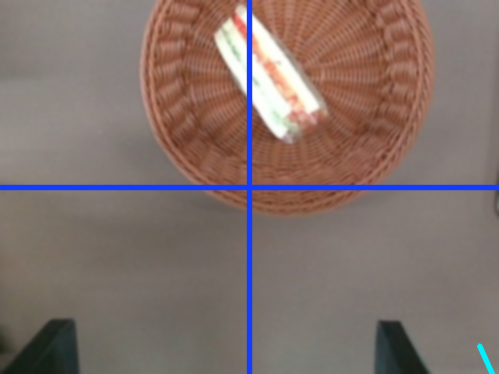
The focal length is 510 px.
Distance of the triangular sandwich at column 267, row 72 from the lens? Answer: 0.470 metres
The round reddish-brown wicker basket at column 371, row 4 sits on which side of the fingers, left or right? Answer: Right
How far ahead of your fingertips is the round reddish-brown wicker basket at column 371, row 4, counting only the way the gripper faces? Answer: 0.390 metres
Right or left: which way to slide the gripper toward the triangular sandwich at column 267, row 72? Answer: Right
